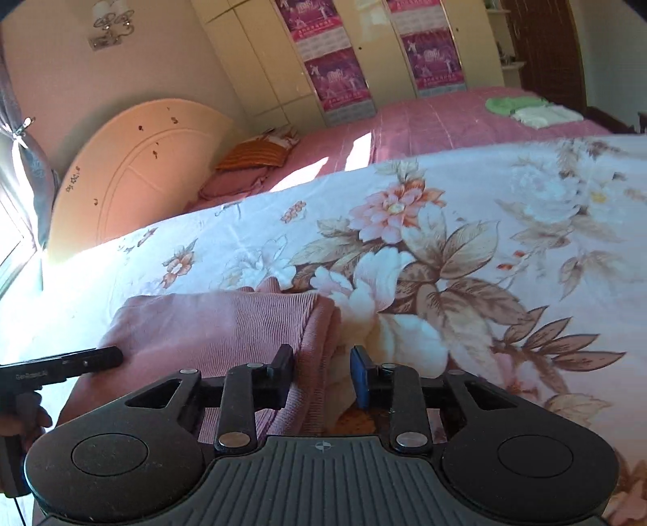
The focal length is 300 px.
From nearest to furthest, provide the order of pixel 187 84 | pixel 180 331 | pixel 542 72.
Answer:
pixel 180 331
pixel 187 84
pixel 542 72

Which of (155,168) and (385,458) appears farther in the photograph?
(155,168)

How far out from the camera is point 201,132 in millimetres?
1549

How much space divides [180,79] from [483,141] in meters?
1.75

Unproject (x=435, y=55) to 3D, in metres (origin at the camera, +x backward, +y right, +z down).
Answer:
(-1.646, 0.804, -1.636)

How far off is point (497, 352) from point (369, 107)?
7.661ft

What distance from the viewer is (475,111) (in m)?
1.09

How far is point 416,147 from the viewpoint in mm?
940

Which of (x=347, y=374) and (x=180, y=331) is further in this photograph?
(x=180, y=331)

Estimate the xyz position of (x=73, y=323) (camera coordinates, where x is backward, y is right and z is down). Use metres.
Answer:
(-0.376, -0.425, 0.073)

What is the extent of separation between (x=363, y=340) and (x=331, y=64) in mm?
2307

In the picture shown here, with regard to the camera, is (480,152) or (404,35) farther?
(404,35)

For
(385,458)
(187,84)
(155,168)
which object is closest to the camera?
(385,458)

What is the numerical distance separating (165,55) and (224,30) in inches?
25.37

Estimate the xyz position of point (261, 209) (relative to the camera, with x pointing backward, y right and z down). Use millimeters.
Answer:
(-378, -82, -91)

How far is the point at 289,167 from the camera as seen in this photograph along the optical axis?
1.46 meters

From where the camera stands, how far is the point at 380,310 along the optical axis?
0.19 metres

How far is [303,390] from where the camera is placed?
0.429ft

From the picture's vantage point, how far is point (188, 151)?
1.44m

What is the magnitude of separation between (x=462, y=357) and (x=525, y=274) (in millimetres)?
74

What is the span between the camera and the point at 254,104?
2.08m

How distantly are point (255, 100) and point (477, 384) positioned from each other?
2.53 m

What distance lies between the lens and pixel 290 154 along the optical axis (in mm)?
1621
